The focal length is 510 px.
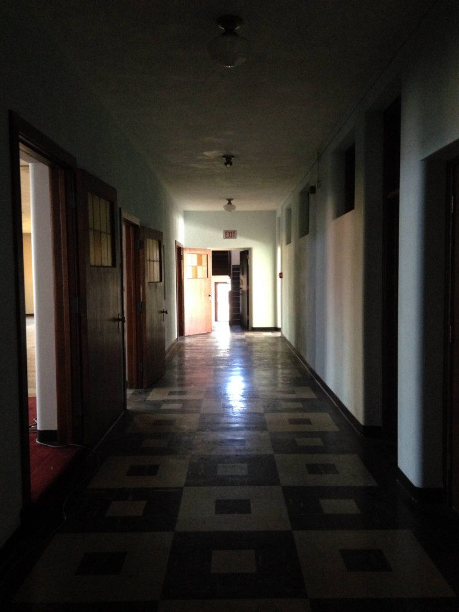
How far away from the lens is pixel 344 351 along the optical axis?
497cm

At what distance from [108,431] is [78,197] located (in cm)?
204

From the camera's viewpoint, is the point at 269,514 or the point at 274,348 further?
the point at 274,348

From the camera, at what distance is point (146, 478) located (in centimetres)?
342

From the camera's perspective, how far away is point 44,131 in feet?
9.98

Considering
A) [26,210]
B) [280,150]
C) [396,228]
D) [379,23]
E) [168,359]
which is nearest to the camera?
[379,23]

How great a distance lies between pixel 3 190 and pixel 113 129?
8.51 ft

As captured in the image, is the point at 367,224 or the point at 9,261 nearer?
the point at 9,261

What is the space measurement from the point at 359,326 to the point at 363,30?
2264 millimetres

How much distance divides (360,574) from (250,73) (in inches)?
131

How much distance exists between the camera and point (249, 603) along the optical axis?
210 centimetres

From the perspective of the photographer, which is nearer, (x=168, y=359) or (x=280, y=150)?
(x=280, y=150)

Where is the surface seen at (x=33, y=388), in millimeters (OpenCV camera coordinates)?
(-2387, 999, 6160)

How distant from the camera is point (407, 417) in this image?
3.20 metres

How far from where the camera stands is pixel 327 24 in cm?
304

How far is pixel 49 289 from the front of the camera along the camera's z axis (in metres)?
3.86

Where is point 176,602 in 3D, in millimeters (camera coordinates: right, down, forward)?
(-221, 1235, 2113)

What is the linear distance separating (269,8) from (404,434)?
269cm

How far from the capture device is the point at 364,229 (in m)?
4.16

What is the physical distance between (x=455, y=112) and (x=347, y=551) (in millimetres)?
2230

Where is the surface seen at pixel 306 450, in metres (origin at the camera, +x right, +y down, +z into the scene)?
(0.60, 1.12, 3.91)

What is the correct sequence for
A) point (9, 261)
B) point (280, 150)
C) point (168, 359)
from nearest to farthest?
point (9, 261), point (280, 150), point (168, 359)

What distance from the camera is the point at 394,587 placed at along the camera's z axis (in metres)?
2.20
